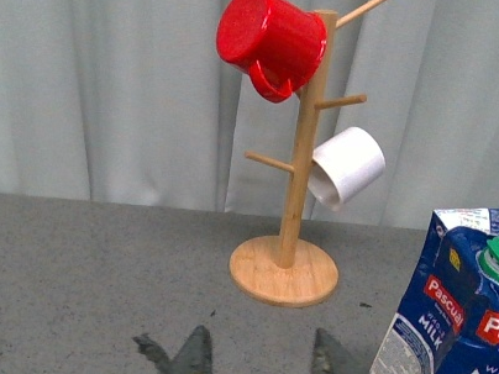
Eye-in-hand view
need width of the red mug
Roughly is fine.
9cm
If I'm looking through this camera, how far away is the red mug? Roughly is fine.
40cm
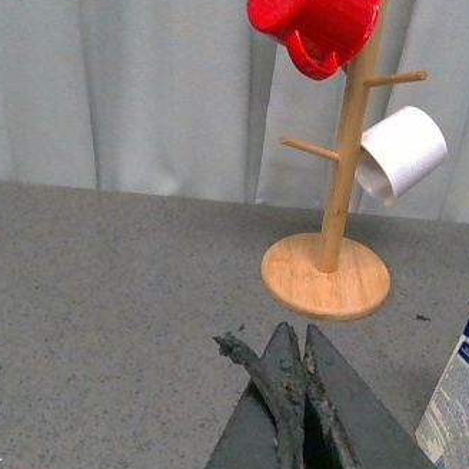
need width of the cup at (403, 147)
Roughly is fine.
6cm
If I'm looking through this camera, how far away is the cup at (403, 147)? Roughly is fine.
50cm
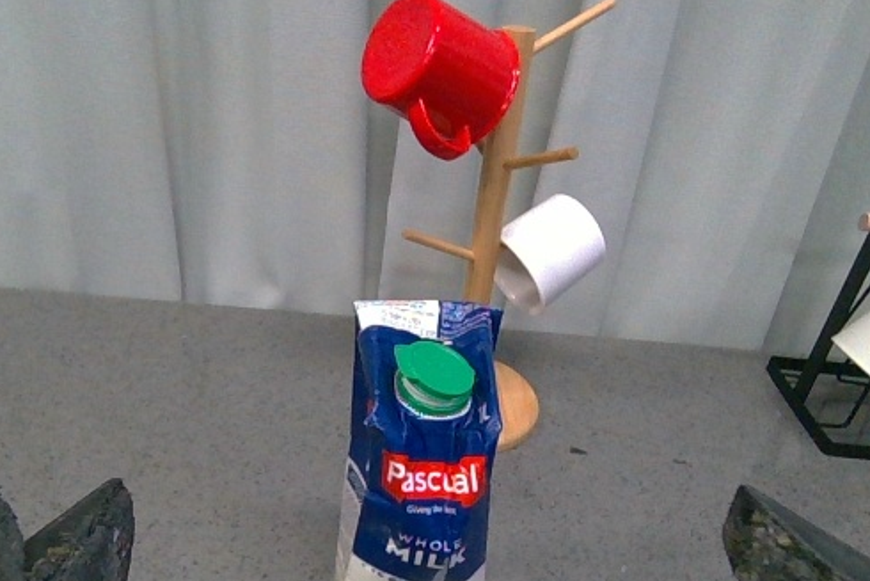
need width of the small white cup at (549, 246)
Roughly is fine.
6cm
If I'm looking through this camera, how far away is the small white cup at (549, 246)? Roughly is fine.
51cm
